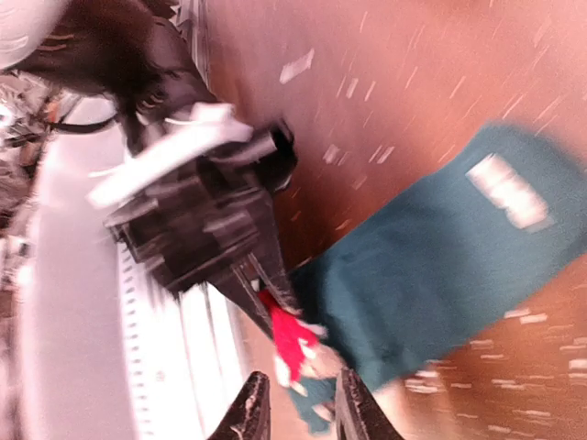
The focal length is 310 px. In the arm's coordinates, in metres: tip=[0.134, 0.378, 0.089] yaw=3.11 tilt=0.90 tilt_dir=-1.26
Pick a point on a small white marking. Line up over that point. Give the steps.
Small white marking: at (296, 68)
Going straight down, the gripper lands at: (358, 368)
Gap right in the image ≈ -0.028 m
Gap up in the image ≈ 0.241 m
Image right, in the arm's axes = (cos(yaw), sin(yaw)) = (cos(3.11), sin(3.11)) = (-1.000, 0.032)
Image up, in the arm's axes = (-sin(yaw), cos(yaw)) = (-0.032, -1.000)
Move = gap right · image right + gap up · image up = -0.028 · (-1.000, 0.032) + 0.241 · (-0.032, -1.000) = (0.020, -0.242) m
New position = tip + move = (0.134, 0.378) + (0.020, -0.242) = (0.154, 0.136) m
Length of the move = √(0.020² + (-0.242)²) = 0.243 m
Lined up before moving (within 0.02 m)? 0.243 ≥ 0.02, so no
